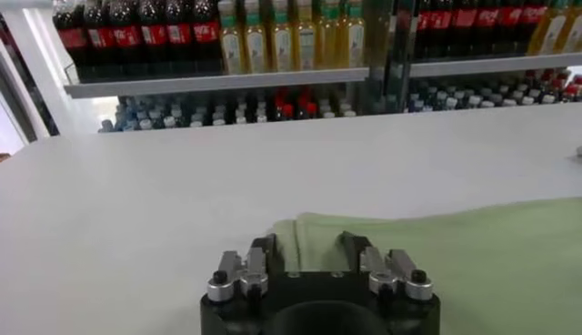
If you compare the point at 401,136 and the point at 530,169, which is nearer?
the point at 530,169

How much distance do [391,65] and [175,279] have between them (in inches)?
31.58

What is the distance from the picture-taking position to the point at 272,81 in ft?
2.896

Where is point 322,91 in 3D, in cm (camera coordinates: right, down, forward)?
(11.8, -30.3, 112.9)

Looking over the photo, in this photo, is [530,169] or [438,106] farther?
[438,106]

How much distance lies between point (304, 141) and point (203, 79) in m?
0.607

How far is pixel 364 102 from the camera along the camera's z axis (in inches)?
38.84

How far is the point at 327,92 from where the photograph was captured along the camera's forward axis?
3.728 feet

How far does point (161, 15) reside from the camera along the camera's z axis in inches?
31.34

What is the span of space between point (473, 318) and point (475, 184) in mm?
150

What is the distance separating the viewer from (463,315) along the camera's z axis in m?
0.178

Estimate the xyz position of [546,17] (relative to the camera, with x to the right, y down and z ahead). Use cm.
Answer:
(76.8, -46.3, 89.4)

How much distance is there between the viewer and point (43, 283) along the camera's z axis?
0.679 feet

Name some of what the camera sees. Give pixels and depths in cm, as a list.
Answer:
- shirt (473, 263): 20.9 cm

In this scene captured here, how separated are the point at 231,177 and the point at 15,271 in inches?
7.06

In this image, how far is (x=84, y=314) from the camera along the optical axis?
187mm

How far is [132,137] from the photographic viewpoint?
384mm

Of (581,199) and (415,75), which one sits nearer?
(581,199)
